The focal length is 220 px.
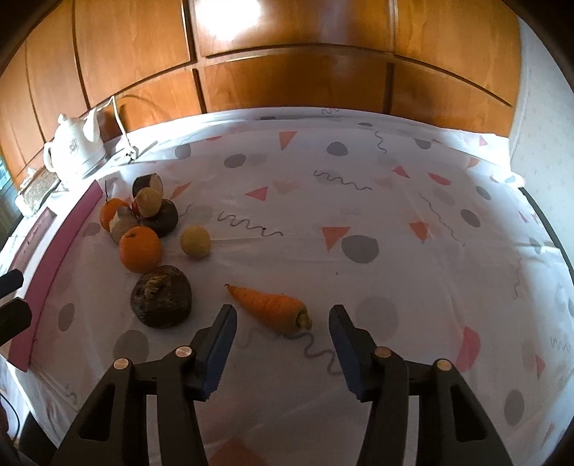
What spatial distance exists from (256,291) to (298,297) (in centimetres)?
2.8

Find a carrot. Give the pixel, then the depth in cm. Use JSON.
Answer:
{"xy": [270, 304], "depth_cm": 12.5}

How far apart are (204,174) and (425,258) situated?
0.267 meters

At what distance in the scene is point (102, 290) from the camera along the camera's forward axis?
14.9 cm

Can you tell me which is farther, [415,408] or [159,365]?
[415,408]

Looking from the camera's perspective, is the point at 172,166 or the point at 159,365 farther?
the point at 172,166

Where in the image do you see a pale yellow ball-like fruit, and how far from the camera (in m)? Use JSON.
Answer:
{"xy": [196, 242], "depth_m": 0.162}

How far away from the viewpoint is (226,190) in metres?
0.235

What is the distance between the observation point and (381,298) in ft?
0.455

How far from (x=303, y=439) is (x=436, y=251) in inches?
6.94

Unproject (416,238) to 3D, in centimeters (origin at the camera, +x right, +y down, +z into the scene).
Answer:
(11.9, -1.1, 17.1)

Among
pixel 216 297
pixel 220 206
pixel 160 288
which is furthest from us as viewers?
pixel 220 206

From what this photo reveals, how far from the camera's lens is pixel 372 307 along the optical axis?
135 mm

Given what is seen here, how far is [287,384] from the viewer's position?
10.7 cm

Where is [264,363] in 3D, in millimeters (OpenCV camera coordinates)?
(-10, 65, 116)

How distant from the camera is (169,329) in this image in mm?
130

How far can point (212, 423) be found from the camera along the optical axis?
0.297 feet

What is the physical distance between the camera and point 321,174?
0.245 metres

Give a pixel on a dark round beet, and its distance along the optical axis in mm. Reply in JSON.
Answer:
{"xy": [161, 299], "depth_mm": 122}

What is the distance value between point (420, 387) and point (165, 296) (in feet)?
0.472
